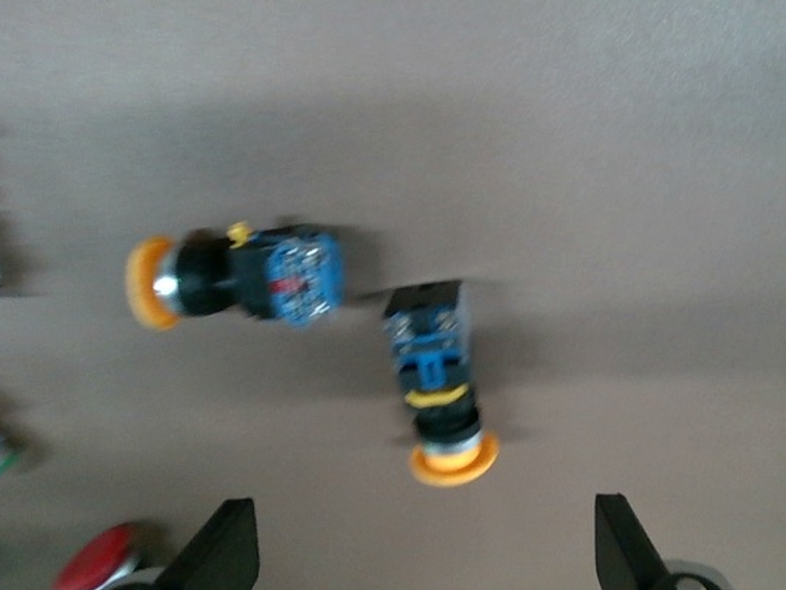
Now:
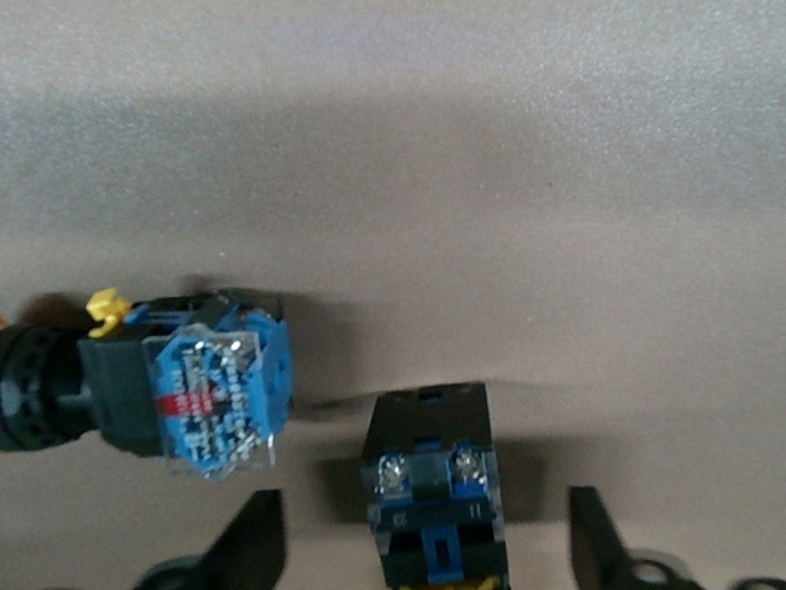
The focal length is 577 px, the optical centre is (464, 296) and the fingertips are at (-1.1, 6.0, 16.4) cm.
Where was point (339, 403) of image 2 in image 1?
[371, 295]
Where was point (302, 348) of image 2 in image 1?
[348, 261]
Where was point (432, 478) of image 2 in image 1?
[424, 325]
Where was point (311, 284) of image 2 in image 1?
[353, 220]
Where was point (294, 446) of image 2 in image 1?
[345, 321]
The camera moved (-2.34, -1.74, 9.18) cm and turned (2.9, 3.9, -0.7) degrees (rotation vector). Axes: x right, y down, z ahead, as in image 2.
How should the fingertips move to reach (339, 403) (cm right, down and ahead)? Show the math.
Same point in image 1: (371, 295)
Lens distortion: small
With the camera's turn undone = (371, 295) rotated by (-2.9, -3.9, 0.7) degrees = (330, 323)
Disparity in y = 323 - 403 = -80 px
Pixels from centre = 323 - 296 = 27 px
Depth = (focal length * move down - pixels from centre * move ahead) / disparity = (577 * (-1.74) - 27 * 9.18) / (-80) = (-1003.98 - 247.86) / (-80) = -1251.84 / (-80) = 15.6 cm
Right of the camera = (x - centre x) * depth / focal length = (339 - 464) * 15.6 / 577 = -3.4 cm
Down from the camera = (y - centre y) * depth / focal length = (403 - 296) * 15.6 / 577 = 2.9 cm
Offset = (right, down, depth) - fingertips = (-3.4, 2.9, 15.6) - (-1.1, 6.0, 16.4) = (-2.3, -3.1, -0.8) cm
Is that point where the fingertips would close? no
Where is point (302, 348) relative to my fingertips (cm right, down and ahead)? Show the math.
Same point in image 1: (348, 261)
Lens distortion: small
With the camera's turn undone = (348, 261) rotated by (-2.9, -3.9, 0.7) degrees = (307, 288)
Disparity in y = 288 - 348 = -60 px
Pixels from centre = 288 - 296 = -8 px
Depth = (focal length * move down - pixels from centre * move ahead) / disparity = (577 * (-1.74) - (-8) * 9.18) / (-60) = (-1003.98 - (-73.44)) / (-60) = -930.54 / (-60) = 15.5 cm
Right of the camera = (x - centre x) * depth / focal length = (302 - 464) * 15.5 / 577 = -4.4 cm
Down from the camera = (y - centre y) * depth / focal length = (348 - 296) * 15.5 / 577 = 1.4 cm
Offset = (right, down, depth) - fingertips = (-4.4, 1.4, 15.5) - (-1.1, 6.0, 16.4) = (-3.3, -4.6, -0.9) cm
Is that point where the fingertips would close? no
